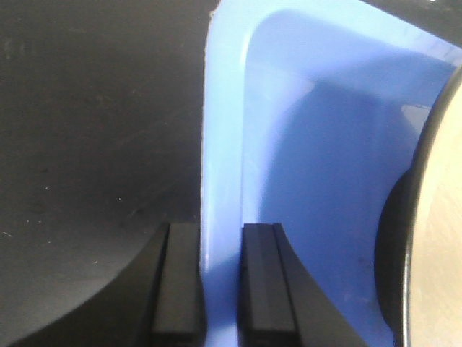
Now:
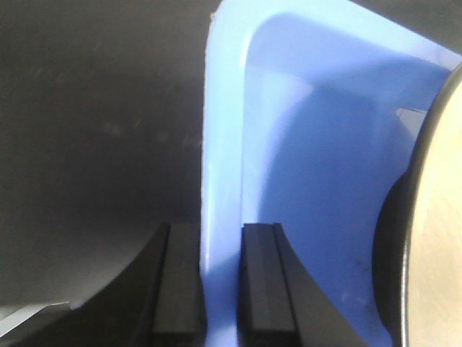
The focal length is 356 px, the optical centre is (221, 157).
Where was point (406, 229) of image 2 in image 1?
moved
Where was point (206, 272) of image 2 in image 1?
moved
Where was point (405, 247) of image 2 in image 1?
moved
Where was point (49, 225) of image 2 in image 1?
out of view
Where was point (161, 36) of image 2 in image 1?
[131, 161]
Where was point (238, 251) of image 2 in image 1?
moved
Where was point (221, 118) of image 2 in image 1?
moved
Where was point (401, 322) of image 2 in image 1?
moved
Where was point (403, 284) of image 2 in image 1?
moved
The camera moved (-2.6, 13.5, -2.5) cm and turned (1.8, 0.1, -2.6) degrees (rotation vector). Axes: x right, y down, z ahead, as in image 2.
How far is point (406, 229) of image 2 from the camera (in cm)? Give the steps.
In image 1: it moved, so can't triangulate
Estimated depth ≈ 11.4 cm
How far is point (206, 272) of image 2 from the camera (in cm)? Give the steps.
In image 1: it moved, so can't triangulate
Estimated depth ≈ 9.4 cm
